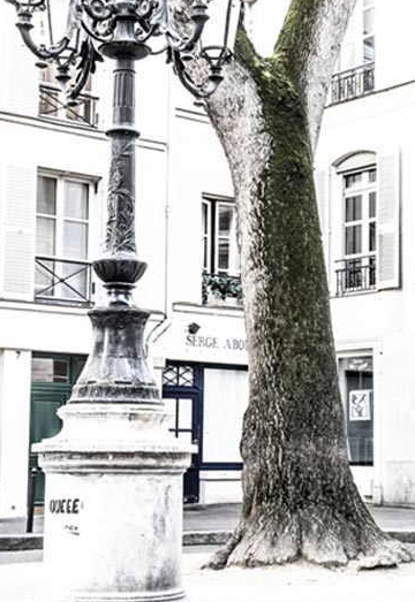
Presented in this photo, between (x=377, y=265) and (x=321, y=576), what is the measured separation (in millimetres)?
12454

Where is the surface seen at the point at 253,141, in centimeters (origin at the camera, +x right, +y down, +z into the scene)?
(38, -134, 1051)

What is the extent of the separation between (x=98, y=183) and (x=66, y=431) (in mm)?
14124

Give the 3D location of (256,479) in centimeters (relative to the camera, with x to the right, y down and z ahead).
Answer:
(40, 145, 1026)

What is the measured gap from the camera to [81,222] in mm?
20163

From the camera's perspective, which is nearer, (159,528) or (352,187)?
(159,528)

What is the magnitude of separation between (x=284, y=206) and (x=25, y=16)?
338 cm

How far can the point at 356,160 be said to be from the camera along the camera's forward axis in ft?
73.6

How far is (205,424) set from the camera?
70.2 feet

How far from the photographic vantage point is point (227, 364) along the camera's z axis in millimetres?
21611

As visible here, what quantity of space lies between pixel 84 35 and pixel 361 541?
15.5 ft

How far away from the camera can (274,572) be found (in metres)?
9.75

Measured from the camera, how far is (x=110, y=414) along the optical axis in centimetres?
636

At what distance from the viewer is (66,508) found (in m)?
6.34

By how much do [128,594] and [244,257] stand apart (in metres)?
4.75

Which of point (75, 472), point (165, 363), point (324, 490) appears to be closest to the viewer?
point (75, 472)

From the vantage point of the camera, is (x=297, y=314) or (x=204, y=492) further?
(x=204, y=492)

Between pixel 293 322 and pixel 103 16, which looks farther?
pixel 293 322

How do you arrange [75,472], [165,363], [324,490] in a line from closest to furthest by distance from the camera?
[75,472]
[324,490]
[165,363]

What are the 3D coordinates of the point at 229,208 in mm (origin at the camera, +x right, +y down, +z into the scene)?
(401, -1643, 22493)

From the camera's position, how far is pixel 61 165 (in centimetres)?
1967

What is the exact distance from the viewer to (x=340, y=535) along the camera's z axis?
10.1 meters

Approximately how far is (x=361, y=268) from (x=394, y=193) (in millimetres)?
1604
